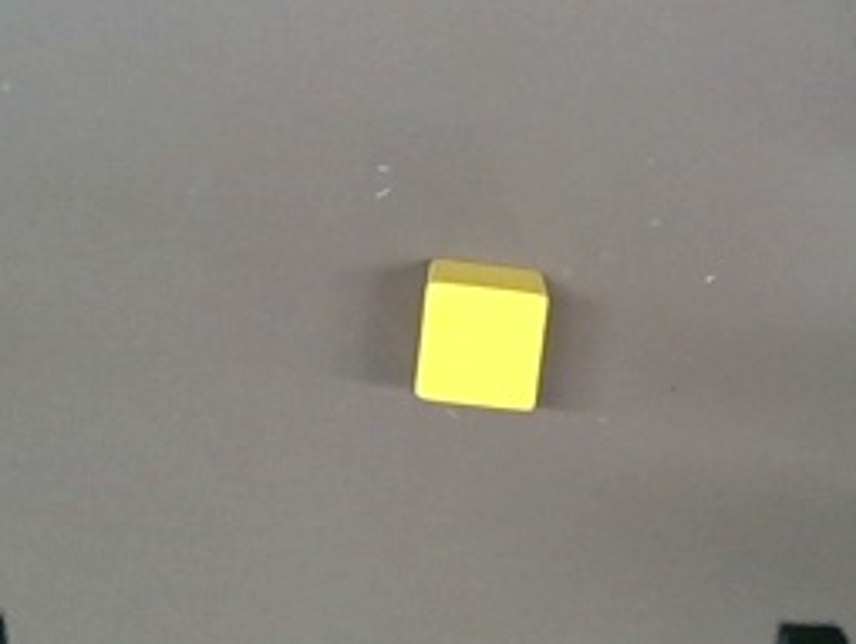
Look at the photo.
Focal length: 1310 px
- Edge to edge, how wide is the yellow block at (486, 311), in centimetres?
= 4.9
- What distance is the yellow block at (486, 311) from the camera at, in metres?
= 0.527
